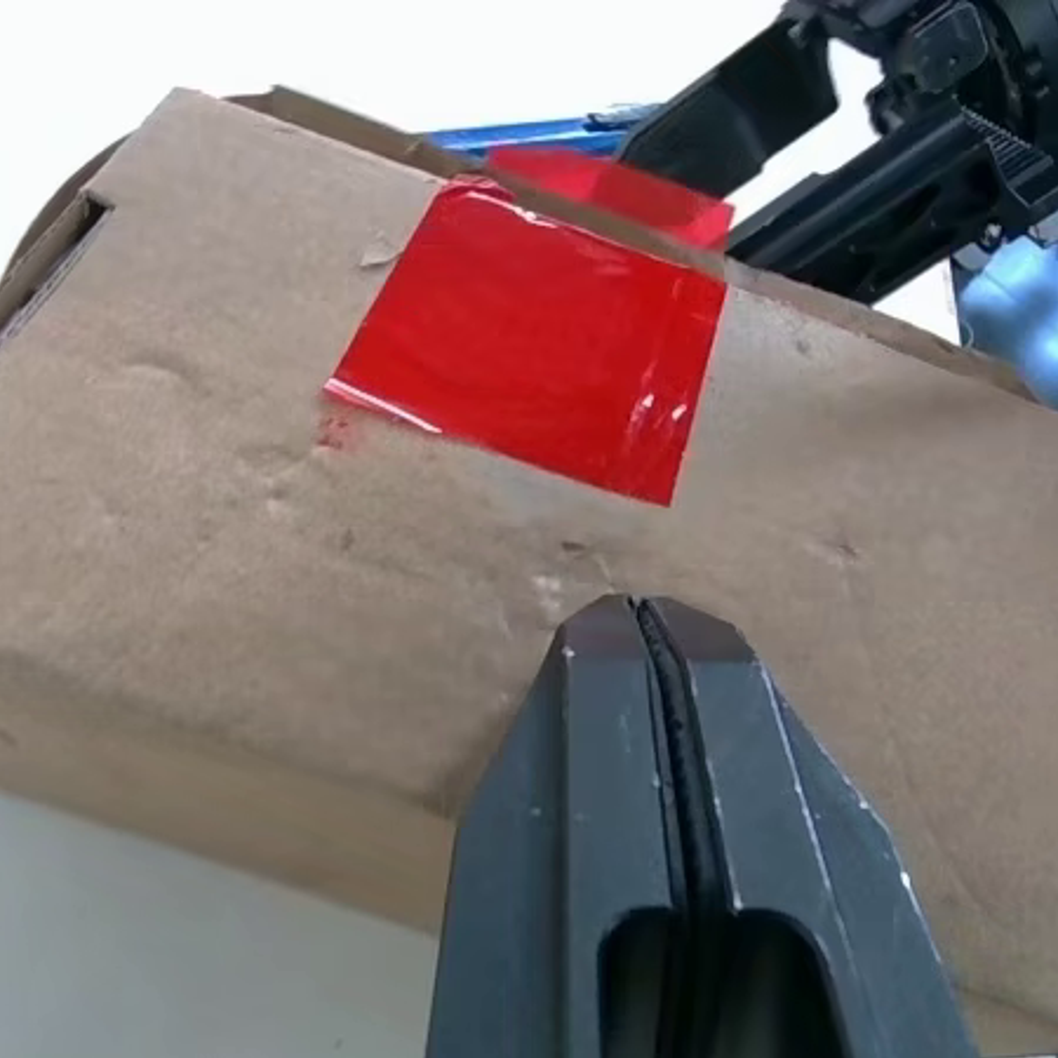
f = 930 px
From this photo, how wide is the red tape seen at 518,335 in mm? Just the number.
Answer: 45
